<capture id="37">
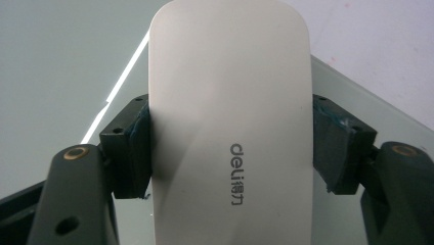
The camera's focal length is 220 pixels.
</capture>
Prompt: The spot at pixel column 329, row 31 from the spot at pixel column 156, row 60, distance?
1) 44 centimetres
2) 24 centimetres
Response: 2)

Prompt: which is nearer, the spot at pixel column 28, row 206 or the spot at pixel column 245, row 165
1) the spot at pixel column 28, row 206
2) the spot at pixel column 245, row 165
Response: 1)

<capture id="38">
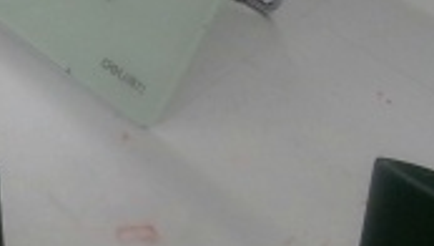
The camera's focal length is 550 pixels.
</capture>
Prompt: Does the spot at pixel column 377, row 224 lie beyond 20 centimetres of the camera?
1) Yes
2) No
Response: 2)

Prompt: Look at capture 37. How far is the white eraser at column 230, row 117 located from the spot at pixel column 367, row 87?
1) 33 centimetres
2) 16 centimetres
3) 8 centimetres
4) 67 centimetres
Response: 2)

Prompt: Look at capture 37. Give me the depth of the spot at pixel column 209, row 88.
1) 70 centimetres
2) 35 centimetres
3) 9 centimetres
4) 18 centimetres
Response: 3)

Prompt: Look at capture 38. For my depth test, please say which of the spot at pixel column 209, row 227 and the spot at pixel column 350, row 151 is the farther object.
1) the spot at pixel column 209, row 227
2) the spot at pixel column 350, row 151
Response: 2)

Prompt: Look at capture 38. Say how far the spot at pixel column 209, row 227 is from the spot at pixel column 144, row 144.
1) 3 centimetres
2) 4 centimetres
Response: 2)

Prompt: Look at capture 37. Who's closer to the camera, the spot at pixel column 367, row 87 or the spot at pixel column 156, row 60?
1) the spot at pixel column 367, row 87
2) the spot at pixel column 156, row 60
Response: 2)

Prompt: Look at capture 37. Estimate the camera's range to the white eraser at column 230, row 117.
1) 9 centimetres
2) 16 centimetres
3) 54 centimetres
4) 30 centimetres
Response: 1)

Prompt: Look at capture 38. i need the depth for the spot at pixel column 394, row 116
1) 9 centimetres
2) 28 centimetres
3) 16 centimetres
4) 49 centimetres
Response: 2)

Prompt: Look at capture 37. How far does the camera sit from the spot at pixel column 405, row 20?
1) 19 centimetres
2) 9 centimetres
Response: 1)

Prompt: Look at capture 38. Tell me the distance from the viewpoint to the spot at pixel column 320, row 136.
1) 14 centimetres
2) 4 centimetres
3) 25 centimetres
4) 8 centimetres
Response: 3)

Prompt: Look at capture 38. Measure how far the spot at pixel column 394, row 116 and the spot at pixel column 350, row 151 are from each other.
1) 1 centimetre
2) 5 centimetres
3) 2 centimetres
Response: 2)

